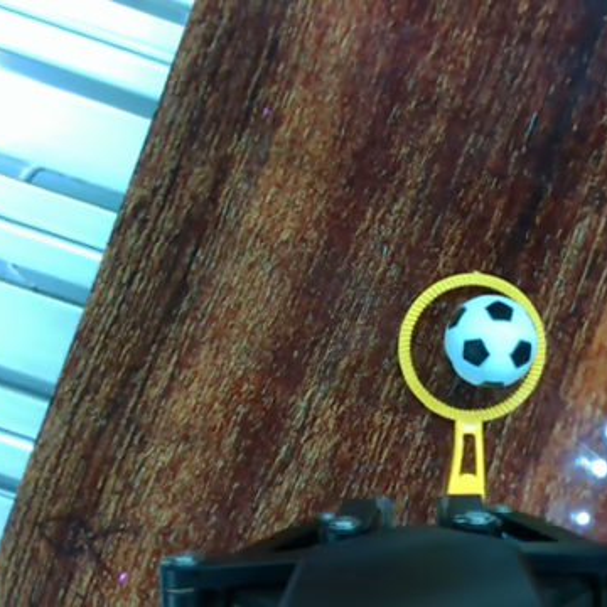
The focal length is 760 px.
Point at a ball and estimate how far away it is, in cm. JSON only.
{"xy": [489, 338], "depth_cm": 27.8}
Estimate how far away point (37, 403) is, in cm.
30.4
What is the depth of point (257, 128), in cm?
30.8
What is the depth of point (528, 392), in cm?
31.1
